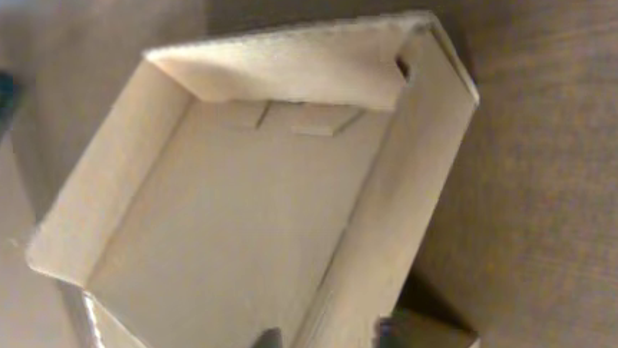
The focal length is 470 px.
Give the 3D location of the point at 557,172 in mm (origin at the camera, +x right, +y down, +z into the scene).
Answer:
(85, 0, 154)

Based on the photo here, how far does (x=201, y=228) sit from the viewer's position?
0.215 metres

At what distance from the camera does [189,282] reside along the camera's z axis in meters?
0.196

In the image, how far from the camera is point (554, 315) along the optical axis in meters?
0.168

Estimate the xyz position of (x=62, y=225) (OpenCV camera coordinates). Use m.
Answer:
(-0.133, 0.028, 0.256)

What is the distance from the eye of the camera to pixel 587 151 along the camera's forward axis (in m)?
0.146

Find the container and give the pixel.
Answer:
(234, 211)

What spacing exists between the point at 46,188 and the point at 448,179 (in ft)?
2.393

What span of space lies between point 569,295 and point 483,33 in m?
0.099

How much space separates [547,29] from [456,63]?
0.030 m

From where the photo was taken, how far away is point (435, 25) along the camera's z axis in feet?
0.455

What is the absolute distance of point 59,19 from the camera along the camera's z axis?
490mm

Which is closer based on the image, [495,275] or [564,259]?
[564,259]

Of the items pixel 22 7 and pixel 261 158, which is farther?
pixel 22 7

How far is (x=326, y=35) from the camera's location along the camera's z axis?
16.4 centimetres

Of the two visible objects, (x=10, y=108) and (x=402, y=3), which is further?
(x=10, y=108)

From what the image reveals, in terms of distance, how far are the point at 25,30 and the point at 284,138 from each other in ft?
1.776

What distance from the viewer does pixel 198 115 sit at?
0.280 m
